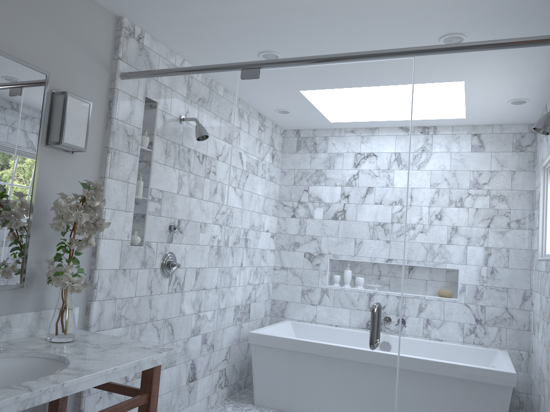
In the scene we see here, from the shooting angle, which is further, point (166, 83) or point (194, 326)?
point (166, 83)

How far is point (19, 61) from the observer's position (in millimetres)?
2024

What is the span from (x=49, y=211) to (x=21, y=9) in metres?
0.90

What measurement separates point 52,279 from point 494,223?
5.51 meters

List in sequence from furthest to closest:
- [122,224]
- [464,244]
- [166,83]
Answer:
1. [166,83]
2. [464,244]
3. [122,224]

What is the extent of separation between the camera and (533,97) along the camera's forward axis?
245 inches

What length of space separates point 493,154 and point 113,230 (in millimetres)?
5061

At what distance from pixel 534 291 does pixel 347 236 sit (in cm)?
228

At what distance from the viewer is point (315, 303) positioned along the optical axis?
597 centimetres

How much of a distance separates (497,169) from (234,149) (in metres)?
3.58

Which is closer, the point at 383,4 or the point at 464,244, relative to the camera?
the point at 383,4

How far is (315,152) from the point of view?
7.14m

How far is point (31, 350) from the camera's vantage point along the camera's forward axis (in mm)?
1906

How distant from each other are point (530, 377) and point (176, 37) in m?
5.04

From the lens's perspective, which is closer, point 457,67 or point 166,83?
point 457,67

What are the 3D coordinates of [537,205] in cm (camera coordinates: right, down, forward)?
(330, -1, 597)

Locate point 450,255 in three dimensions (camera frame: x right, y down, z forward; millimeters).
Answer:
(2188, 620, 5943)

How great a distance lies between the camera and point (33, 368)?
1857mm

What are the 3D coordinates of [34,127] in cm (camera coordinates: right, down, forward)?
(-107, -35, 211)

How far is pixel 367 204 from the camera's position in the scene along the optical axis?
256 inches

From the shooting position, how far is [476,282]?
575 centimetres

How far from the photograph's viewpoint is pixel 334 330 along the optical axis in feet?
18.7

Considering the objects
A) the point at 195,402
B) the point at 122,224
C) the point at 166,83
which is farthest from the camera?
the point at 166,83
